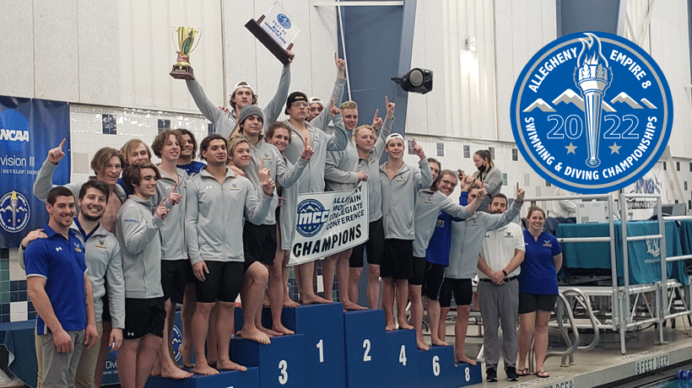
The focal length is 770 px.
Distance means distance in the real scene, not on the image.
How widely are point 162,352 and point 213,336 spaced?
42cm

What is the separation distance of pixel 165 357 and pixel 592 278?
590 cm

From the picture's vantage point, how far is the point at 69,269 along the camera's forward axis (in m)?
4.33

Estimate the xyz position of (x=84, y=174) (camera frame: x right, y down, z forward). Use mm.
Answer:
(-2540, -193, 7445)

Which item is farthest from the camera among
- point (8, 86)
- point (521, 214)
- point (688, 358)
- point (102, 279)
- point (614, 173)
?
point (521, 214)

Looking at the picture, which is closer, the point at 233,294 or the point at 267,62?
the point at 233,294

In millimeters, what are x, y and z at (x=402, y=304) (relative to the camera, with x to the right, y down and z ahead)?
(489, 967, 6672)

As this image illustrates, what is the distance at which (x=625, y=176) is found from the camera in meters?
11.2

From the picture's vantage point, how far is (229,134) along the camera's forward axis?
609cm

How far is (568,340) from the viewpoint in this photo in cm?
776

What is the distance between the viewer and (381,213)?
260 inches

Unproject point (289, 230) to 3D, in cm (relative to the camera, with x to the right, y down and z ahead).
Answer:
(-43, 28, 588)

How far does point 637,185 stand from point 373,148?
1010cm

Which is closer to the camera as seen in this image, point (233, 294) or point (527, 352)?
point (233, 294)

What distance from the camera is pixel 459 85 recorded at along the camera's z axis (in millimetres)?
12273

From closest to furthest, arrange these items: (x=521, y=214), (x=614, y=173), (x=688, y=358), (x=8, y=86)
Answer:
(x=8, y=86) → (x=688, y=358) → (x=614, y=173) → (x=521, y=214)

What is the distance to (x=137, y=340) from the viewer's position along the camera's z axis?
481 centimetres

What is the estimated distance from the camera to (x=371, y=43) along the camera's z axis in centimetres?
973

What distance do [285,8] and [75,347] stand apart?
609cm

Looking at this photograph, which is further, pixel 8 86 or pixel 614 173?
pixel 614 173

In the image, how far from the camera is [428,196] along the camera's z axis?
6.82 meters

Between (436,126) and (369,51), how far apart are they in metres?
2.42

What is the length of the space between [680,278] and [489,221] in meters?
3.96
